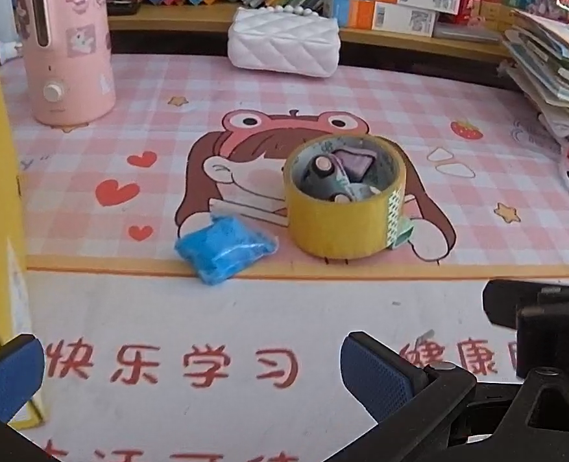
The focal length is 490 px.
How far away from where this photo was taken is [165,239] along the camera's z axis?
30.9 cm

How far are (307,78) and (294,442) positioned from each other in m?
0.410

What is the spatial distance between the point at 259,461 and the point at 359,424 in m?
0.053

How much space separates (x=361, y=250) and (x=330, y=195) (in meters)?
0.039

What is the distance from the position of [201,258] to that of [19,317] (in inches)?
4.27

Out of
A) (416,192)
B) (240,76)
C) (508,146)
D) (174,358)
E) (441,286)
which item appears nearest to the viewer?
(174,358)

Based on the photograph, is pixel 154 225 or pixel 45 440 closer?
pixel 45 440

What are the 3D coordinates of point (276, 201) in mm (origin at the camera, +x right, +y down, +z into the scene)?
(-6, -22, 354)

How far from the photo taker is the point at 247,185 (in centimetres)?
36.3

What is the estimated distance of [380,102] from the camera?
0.503 meters

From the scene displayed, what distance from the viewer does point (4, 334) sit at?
16.2 centimetres

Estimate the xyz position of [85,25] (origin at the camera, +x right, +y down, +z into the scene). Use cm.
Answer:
(-16.2, -17.5, 35.6)

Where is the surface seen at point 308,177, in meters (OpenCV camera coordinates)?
(0.016, -0.035, 0.313)

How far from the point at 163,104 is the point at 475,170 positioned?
0.303m

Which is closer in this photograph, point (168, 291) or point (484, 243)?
point (168, 291)

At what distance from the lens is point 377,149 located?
0.326 metres

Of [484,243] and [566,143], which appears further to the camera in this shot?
[566,143]

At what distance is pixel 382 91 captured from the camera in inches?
20.70

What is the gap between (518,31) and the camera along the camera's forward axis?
544mm

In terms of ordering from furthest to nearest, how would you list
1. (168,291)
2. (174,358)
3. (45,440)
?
1. (168,291)
2. (174,358)
3. (45,440)

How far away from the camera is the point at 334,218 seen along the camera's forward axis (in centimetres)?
28.8

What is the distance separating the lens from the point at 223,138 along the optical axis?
1.347 ft

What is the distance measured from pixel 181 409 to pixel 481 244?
244 millimetres
